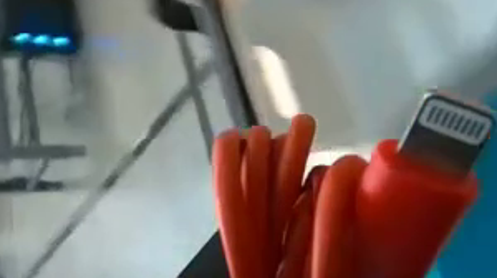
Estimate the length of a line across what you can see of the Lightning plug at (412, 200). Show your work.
True size ≈ 1.3 cm
Opposite edges: (366, 171), (454, 227)
Size in the image = sqrt((454 - 366)^2 + (227 - 171)^2) = 104 px
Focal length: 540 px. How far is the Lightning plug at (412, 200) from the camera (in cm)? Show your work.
Depth = focal length * true size / size in the image = 540 * 1.3 / 104 = 6.8 cm
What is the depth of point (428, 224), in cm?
6.9
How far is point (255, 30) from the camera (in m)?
0.394
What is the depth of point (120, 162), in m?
3.393
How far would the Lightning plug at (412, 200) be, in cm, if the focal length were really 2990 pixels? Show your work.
Depth = focal length * true size / size in the image = 2990 * 1.3 / 104 = 37.4 cm
